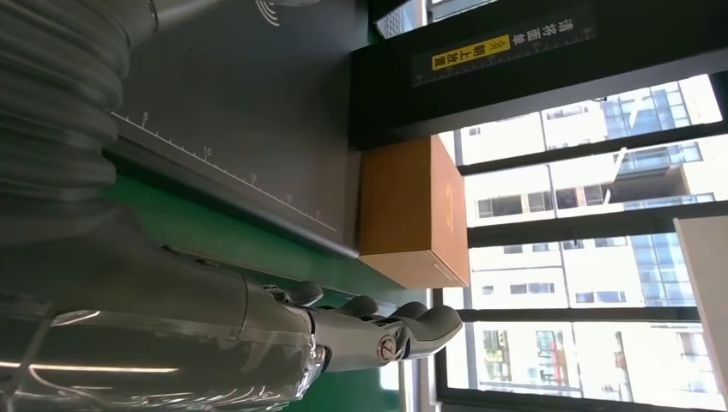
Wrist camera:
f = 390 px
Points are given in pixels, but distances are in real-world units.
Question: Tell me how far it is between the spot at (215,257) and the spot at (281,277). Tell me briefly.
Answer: Around 96 millimetres.

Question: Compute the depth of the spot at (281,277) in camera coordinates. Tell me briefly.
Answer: The camera is 421 millimetres from the spot at (281,277).

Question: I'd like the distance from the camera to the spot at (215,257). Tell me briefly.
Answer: Around 341 millimetres.

